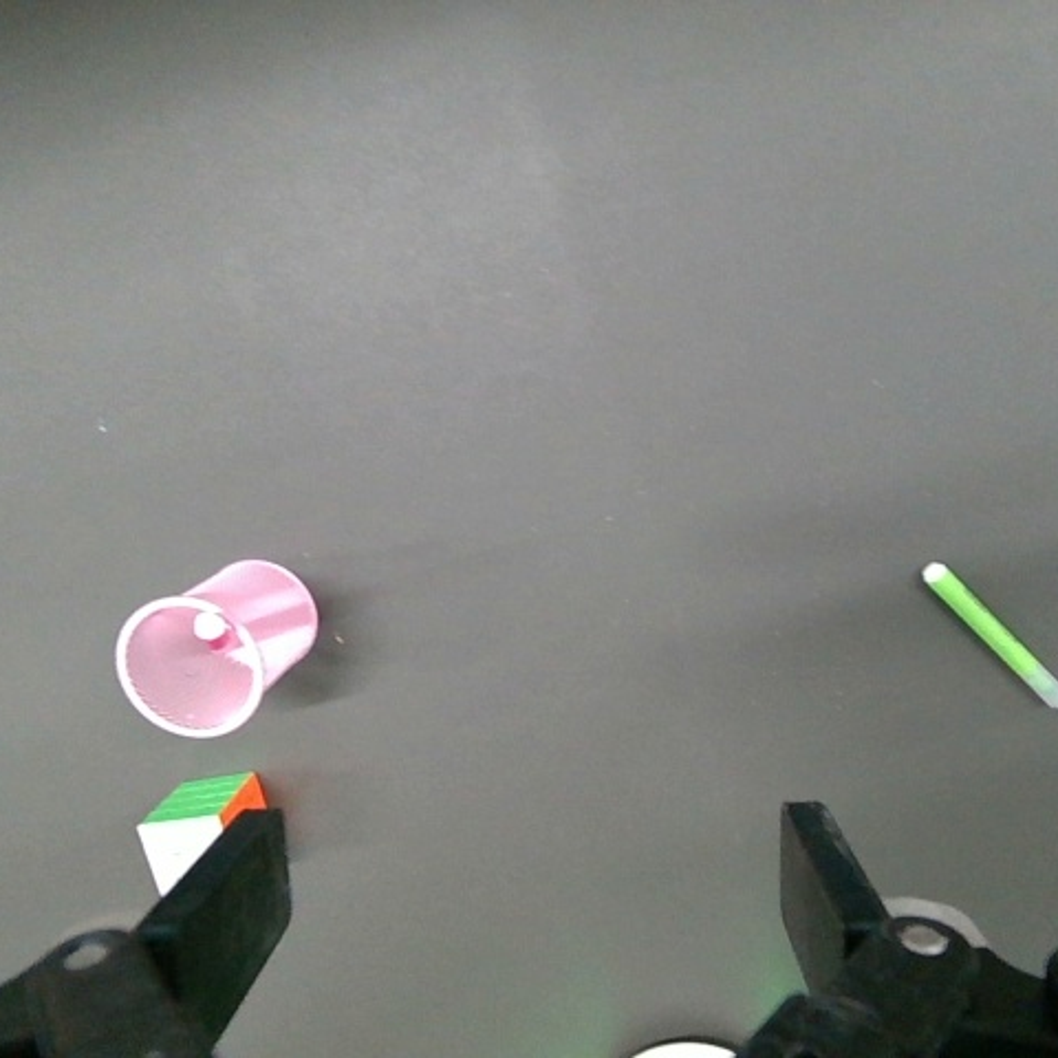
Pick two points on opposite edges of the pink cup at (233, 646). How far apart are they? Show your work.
Actual size: about 12.4 cm
Opposite edges: (129, 696), (314, 608)
Size in the image = sqrt((314 - 129)^2 + (696 - 608)^2) = 205 px
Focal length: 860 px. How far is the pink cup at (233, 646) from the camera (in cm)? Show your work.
Depth = focal length * actual size / size in the image = 860 * 12.4 / 205 = 52.0 cm
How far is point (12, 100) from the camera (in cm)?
52.6
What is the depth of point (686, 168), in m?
0.507
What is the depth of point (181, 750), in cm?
63.1
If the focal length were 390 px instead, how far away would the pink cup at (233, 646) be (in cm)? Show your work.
Depth = focal length * actual size / size in the image = 390 * 12.4 / 205 = 23.6 cm
